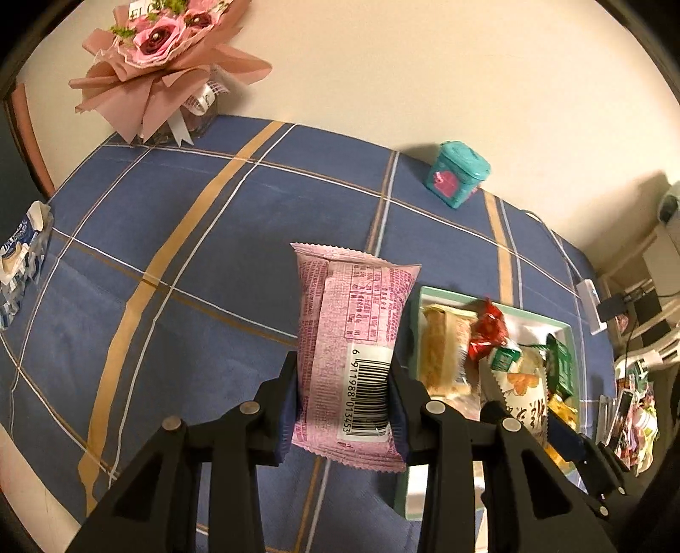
### How long would a straight line from the surface at (x=260, y=250) to the surface at (x=161, y=279) be?
11.9 centimeters

### How long would a straight line from the surface at (x=339, y=95) to the surface at (x=166, y=303) be?
42.1 centimeters

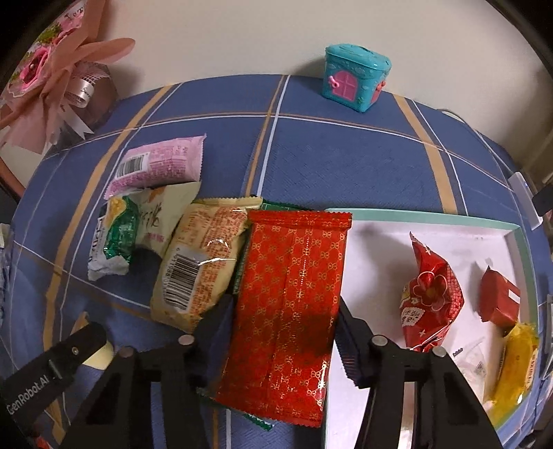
### How long would a straight line from the surface at (x=172, y=217) to the surface at (x=172, y=111) be?
22.4 centimeters

### How long would a straight line from the surface at (x=342, y=311) to the surface at (x=157, y=202) be?
14.8 centimeters

